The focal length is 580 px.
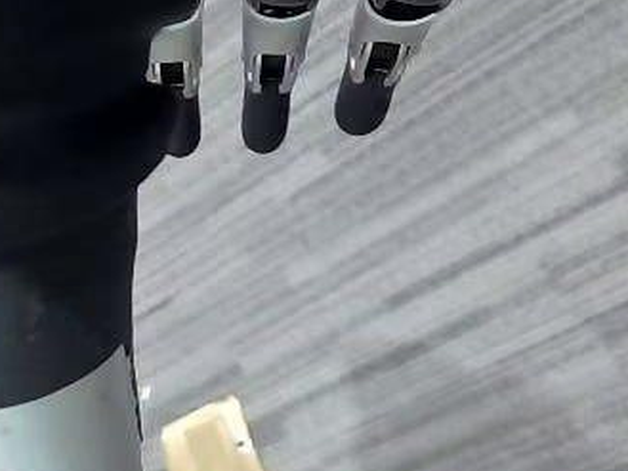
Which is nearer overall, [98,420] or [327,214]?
[98,420]

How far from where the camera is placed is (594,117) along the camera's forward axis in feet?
2.106

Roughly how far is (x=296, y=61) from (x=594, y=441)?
0.518 meters

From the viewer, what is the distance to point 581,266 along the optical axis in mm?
606

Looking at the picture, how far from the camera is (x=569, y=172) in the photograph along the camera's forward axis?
63.4 centimetres

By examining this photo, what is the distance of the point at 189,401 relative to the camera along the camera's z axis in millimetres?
684

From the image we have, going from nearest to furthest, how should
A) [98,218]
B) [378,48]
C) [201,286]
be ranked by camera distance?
1. [98,218]
2. [378,48]
3. [201,286]

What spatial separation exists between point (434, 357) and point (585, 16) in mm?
384

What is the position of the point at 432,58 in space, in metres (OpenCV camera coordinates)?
(0.130, -0.202, 0.715)

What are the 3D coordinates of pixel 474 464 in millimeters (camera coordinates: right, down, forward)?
(150, 220, 575)

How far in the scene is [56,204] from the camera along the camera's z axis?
0.166 feet

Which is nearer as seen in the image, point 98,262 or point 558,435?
point 98,262

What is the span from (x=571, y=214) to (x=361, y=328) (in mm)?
230

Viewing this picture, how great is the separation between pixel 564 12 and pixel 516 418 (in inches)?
16.65

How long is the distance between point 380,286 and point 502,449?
0.195 metres

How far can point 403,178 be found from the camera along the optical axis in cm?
68.0

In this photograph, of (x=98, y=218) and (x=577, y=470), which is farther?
(x=577, y=470)

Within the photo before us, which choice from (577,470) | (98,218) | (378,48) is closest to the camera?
(98,218)

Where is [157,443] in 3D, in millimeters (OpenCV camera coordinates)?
(-192, 259, 679)

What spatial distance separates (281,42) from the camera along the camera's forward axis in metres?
0.154

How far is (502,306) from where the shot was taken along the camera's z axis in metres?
0.612

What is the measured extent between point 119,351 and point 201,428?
639 millimetres

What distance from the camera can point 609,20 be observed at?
0.664 m
